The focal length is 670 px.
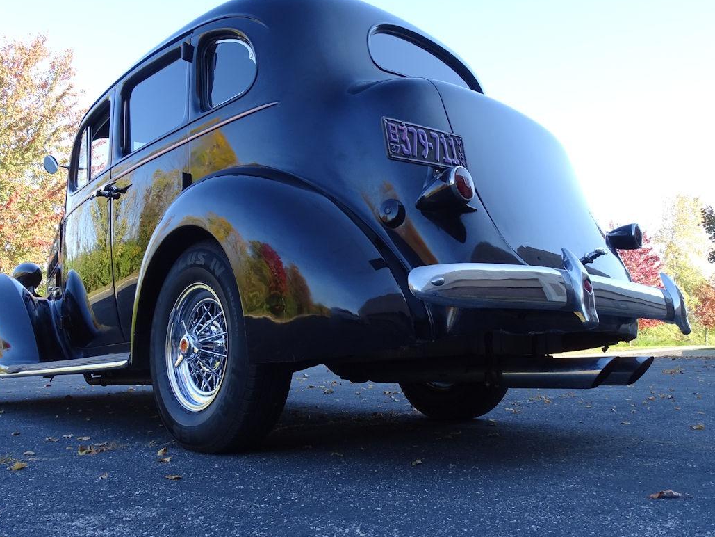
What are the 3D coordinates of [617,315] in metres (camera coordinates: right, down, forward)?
(1.09, 0.20, 2.87)

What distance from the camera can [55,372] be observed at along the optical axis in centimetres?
388

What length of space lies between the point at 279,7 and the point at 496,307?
185 cm

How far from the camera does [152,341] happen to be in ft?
10.5

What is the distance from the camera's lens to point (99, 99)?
4696mm

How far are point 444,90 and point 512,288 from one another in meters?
0.99

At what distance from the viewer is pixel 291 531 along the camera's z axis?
1.82m

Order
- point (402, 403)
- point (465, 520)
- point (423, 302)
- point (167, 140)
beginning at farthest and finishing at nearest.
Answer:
1. point (402, 403)
2. point (167, 140)
3. point (423, 302)
4. point (465, 520)

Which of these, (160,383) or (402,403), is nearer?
(160,383)

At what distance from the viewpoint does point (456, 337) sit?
2.47 m

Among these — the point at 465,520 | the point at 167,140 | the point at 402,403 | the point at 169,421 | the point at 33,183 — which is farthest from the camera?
the point at 33,183

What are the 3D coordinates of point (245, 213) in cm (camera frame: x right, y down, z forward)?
(-46, -23, 272)

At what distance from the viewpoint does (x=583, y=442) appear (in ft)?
10.7

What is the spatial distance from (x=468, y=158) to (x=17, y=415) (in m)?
3.71

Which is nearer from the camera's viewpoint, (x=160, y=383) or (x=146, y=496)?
(x=146, y=496)

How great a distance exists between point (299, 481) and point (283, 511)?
39cm

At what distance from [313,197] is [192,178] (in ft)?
3.35

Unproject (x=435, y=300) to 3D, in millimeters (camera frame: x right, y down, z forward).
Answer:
(262, 108, 2277)

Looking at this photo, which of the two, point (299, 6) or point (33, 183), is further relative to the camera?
point (33, 183)

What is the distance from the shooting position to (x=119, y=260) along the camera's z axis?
4040mm

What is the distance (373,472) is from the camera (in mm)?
2541

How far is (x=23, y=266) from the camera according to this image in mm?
5769

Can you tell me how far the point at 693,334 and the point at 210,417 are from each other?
30.9m
